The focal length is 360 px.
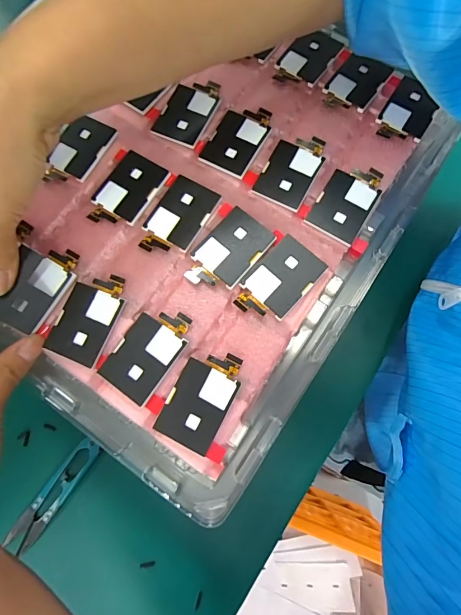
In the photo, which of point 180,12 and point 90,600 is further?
point 90,600

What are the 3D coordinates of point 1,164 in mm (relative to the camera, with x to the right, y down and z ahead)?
(-104, -65, 162)

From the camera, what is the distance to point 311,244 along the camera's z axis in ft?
0.800

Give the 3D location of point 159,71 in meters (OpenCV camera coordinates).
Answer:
(-0.037, -0.122, 0.182)

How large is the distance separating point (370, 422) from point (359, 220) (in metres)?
0.240

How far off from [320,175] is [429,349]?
0.455ft

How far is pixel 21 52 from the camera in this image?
146 mm

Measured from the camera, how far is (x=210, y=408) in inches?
8.34

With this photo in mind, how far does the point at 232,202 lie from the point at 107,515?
25.8 centimetres

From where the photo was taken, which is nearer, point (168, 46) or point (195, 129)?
point (168, 46)

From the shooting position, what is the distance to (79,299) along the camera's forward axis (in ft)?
0.751

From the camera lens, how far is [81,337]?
0.223 m

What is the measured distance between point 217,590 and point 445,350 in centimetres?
23.5

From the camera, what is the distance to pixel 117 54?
0.163m

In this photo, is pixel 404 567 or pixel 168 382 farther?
pixel 168 382

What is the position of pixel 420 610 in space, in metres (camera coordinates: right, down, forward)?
(0.077, 0.122, 0.149)

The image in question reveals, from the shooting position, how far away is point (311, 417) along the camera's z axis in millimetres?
299

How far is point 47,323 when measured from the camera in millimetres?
231

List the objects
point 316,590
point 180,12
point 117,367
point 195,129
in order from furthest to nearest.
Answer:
1. point 316,590
2. point 195,129
3. point 117,367
4. point 180,12

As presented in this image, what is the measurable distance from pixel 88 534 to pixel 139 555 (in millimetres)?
42

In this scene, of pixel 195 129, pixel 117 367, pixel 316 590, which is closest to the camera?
pixel 117 367

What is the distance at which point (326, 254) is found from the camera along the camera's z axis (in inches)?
9.53

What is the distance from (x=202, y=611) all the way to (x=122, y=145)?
34.2cm
